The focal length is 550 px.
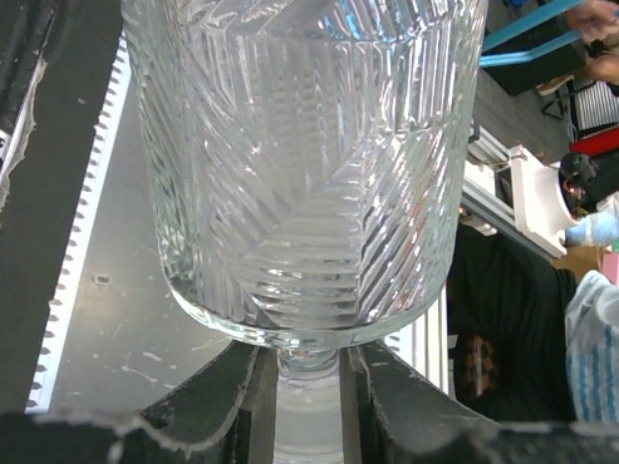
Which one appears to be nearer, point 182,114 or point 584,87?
point 182,114

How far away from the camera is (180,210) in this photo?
9.9cm

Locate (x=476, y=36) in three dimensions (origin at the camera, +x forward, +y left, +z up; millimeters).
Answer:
(93, -29, 33)

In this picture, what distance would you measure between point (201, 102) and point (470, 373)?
101.2 centimetres

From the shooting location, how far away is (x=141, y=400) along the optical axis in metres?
0.39

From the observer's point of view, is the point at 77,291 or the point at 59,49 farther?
the point at 59,49

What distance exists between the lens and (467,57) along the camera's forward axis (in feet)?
0.30

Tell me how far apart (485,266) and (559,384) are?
0.788ft

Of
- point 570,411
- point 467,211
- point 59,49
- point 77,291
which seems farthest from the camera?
point 570,411

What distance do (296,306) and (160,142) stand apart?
38mm

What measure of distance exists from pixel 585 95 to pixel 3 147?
4268 mm

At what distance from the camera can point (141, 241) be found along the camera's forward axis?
0.42 metres

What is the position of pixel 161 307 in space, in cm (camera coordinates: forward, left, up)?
(41.9, 11.4, -5.9)

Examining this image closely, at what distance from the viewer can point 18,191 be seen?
36.6 cm

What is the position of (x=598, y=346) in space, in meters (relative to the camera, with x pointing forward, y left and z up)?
(0.929, -0.501, -0.199)

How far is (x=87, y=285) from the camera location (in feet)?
1.26

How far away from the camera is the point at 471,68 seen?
94 millimetres

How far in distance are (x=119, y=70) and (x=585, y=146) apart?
13.281 ft

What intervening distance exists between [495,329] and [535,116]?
2.87 meters

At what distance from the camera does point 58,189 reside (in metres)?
0.39

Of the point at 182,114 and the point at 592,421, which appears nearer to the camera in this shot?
the point at 182,114

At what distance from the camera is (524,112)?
132.26 inches

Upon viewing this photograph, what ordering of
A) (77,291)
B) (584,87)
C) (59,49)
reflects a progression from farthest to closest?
(584,87)
(59,49)
(77,291)
